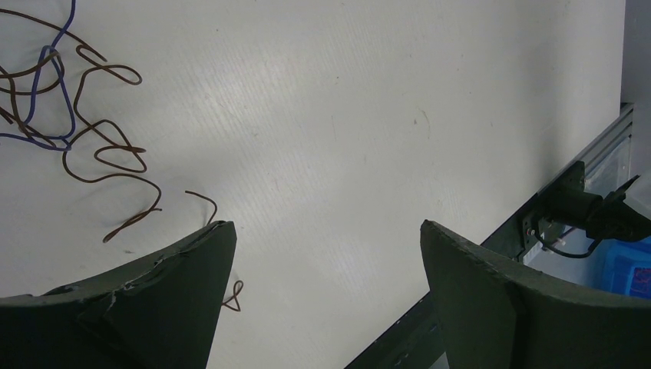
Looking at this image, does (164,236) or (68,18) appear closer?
(68,18)

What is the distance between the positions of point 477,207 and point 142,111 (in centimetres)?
41.9

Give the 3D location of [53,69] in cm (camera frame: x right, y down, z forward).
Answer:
(-17.0, -7.3, 20.2)

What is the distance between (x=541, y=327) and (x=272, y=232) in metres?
0.26

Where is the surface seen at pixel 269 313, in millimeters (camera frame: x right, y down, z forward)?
(-60, 124, 329)

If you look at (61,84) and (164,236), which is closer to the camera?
(61,84)

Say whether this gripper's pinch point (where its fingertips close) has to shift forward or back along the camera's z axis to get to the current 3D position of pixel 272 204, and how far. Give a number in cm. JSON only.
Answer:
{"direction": "forward", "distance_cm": 15.2}

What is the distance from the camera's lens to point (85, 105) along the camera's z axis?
21.4cm

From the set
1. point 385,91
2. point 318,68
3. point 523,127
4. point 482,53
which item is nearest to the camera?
point 318,68

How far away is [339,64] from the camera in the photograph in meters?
0.30

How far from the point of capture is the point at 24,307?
1.89 inches

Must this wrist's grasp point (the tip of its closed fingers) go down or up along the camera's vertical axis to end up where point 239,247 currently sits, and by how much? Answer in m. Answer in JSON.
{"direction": "down", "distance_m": 0.034}

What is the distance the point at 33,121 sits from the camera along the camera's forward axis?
20.3 cm

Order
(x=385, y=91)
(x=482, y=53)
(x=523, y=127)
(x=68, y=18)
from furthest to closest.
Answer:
(x=523, y=127)
(x=482, y=53)
(x=385, y=91)
(x=68, y=18)

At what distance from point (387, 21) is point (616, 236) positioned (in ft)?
1.56

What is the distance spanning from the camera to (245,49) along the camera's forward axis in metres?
0.26

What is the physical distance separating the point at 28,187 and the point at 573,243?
32.65 inches

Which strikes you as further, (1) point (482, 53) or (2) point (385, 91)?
(1) point (482, 53)

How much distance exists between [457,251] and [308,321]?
28.8 cm

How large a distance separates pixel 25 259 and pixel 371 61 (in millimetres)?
310

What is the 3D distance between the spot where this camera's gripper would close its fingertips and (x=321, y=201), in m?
0.18

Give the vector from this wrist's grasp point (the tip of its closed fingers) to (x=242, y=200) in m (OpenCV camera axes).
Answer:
(-0.074, -0.008, 0.136)

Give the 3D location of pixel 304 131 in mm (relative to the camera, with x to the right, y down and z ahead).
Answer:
(-23, -50, 300)

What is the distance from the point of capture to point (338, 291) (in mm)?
368

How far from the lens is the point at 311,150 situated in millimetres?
308

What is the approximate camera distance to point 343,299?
1.230ft

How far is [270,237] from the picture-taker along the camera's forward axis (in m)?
0.31
